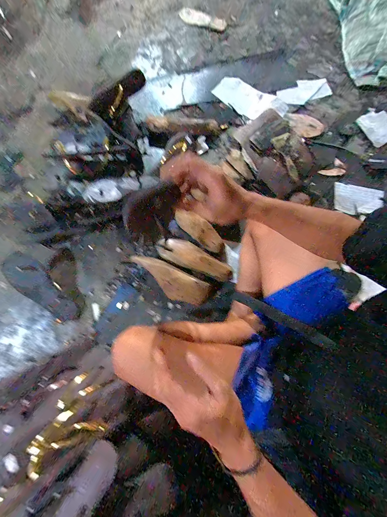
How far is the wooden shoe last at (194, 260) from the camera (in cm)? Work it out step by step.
Edges: (157, 244), (232, 273)
Real size ~ 23.5 cm
Size in pixels = sqrt((232 - 157)**2 + (273 - 244)**2) = 80 px
Focal length ~ 210 px
Depth = focal length * real size / size in pixels = 210 * 23.5 / 80 = 61.7 cm
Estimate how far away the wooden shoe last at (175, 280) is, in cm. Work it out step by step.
Edges: (130, 259), (208, 297)
Real size ~ 25.4 cm
Size in pixels = sqrt((208 - 130)**2 + (297 - 259)**2) = 87 px
Depth = focal length * real size / size in pixels = 210 * 25.4 / 87 = 61.3 cm
